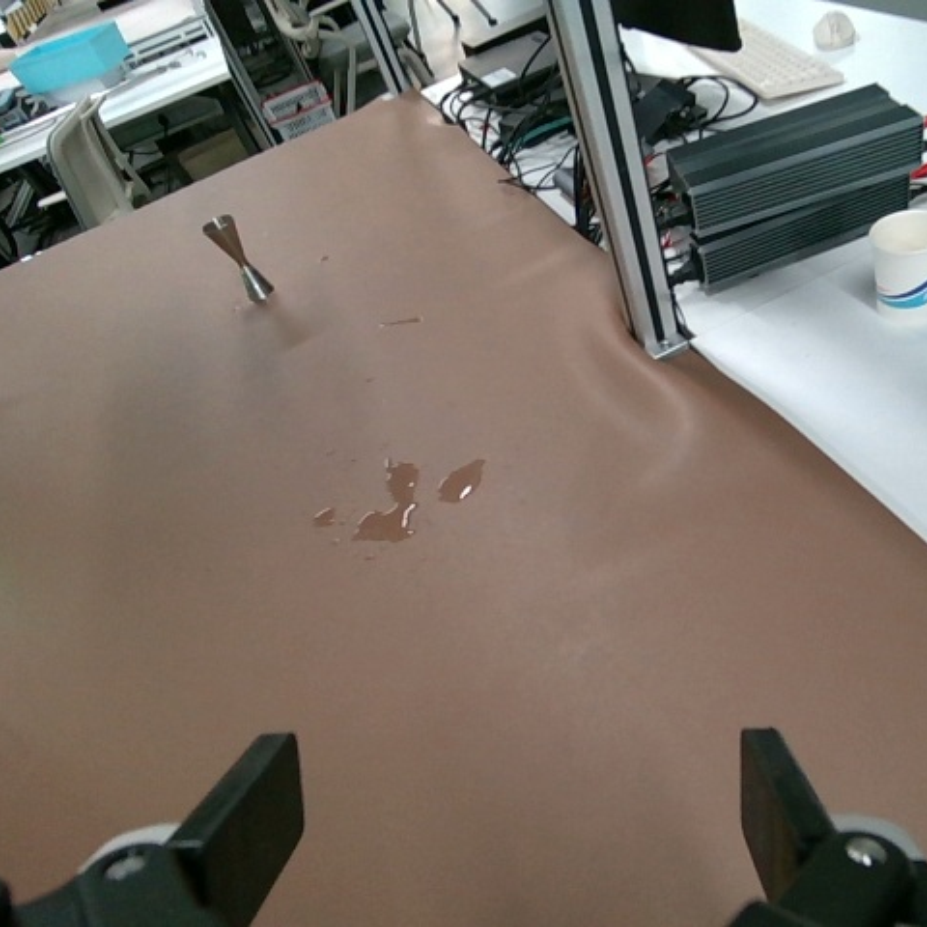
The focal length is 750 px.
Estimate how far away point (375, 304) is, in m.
0.994
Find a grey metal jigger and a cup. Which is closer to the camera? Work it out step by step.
Grey metal jigger: at (223, 230), depth ≈ 103.8 cm
Cup: at (908, 240), depth ≈ 67.1 cm
Comparison: 67.1 < 103.8
Closer to the camera: cup
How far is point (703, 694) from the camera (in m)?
0.504
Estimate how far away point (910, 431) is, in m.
0.622
